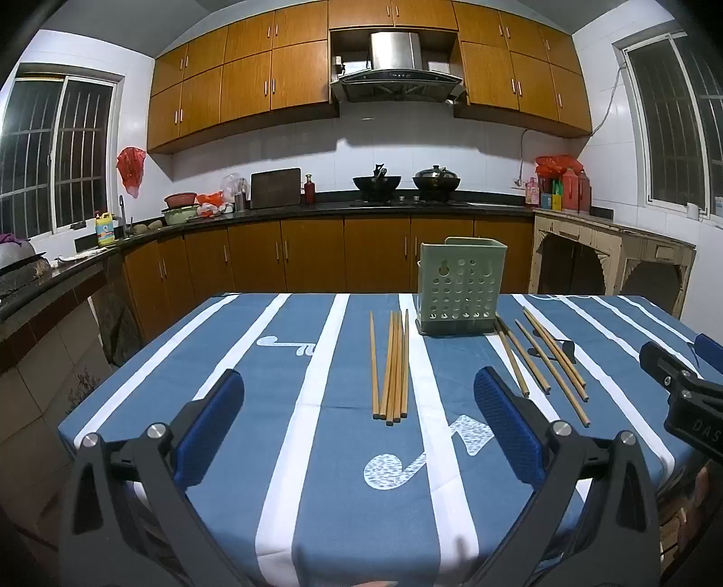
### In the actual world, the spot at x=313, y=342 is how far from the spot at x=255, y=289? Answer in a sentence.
It comes to 148 cm.

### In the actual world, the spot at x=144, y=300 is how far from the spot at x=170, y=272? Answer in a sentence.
It comes to 31 cm.

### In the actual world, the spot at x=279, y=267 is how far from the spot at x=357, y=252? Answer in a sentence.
It comes to 50 cm.

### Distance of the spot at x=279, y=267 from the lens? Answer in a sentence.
That's 168 cm.

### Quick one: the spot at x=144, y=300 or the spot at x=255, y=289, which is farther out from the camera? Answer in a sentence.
That would be the spot at x=255, y=289.

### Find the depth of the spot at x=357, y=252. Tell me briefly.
Roughly 162 cm from the viewpoint.

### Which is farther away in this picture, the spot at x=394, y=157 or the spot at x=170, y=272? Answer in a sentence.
That would be the spot at x=394, y=157.

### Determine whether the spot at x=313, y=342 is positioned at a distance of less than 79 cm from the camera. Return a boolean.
true

